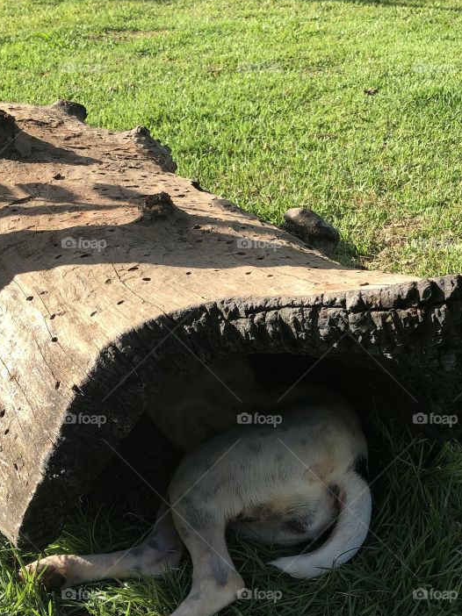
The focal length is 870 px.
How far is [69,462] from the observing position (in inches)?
100

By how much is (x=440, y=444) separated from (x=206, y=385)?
85 centimetres

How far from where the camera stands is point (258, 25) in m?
8.67

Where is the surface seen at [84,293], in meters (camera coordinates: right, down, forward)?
(-0.46, -0.04, 2.77)

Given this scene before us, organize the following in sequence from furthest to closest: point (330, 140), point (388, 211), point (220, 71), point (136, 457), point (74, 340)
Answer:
point (220, 71)
point (330, 140)
point (388, 211)
point (136, 457)
point (74, 340)

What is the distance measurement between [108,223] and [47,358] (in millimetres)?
746

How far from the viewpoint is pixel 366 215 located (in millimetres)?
5129

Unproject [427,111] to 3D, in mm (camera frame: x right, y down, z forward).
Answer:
(1455, -1448, 6531)

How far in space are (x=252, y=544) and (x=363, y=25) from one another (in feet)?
22.3

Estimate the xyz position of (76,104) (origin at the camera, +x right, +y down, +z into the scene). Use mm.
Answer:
(-823, -1082, 4742)

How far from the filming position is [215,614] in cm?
268

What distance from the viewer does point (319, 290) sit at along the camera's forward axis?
99.9 inches

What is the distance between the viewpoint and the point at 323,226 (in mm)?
4313

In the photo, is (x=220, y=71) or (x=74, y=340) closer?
(x=74, y=340)

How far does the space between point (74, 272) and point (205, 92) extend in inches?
174

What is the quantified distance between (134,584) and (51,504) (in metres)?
0.42

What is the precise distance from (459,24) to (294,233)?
17.1 feet

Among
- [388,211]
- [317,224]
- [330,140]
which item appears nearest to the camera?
[317,224]

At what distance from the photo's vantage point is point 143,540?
115 inches

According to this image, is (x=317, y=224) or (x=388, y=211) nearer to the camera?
(x=317, y=224)

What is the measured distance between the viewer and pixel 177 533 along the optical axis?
2.92 meters

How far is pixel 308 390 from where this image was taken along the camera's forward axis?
3.11m

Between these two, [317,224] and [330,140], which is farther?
[330,140]
